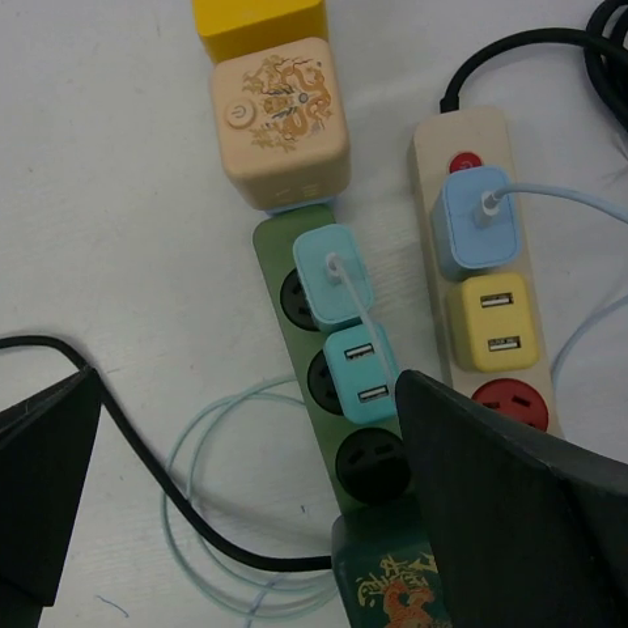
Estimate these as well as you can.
Would pushing the beige cube near [281, 123] to the right, as seen from the camera, move it toward the yellow plug-cube near [491, 317]?
yes

For someone facing the lens head-on, which arm, right or left, would have to reach across their body to touch the yellow plug-cube near [491, 317]?
right

With scissors working down from the picture's top, which of the yellow plug-cube near [491, 317] or the beige cube near [281, 123] do they reach first?
the beige cube

